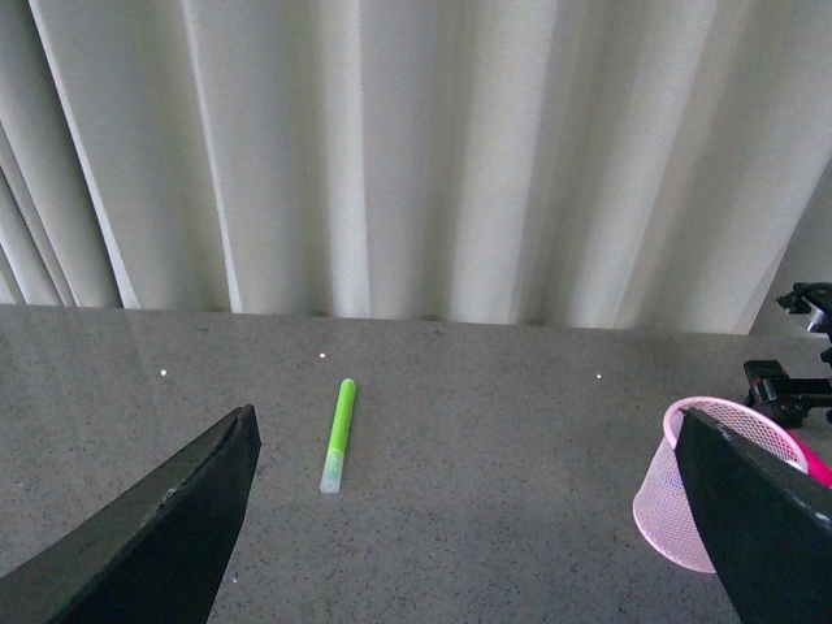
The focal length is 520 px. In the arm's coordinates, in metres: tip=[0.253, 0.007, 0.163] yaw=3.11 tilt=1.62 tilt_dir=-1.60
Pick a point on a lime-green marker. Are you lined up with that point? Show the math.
Lime-green marker: pixel (330, 480)
Where the gripper would land if lowered vertically: below the image
Error right in the image ≈ -0.072 m
Error up in the image ≈ 0.243 m
Image right, in the arm's axes = (cos(yaw), sin(yaw)) = (cos(3.11), sin(3.11)) = (-1.000, 0.032)
Image up, in the arm's axes = (-sin(yaw), cos(yaw)) = (-0.032, -1.000)
Move = error right × image right + error up × image up = -0.072 × (-1.000, 0.032) + 0.243 × (-0.032, -1.000) = (0.064, -0.245) m
New position = tip + move = (0.253, 0.007) + (0.064, -0.245) = (0.317, -0.238) m
Length of the move = √(0.064² + (-0.245)²) = 0.253 m
Lined up (within 0.02 m)? 0.253 ≥ 0.02, so no
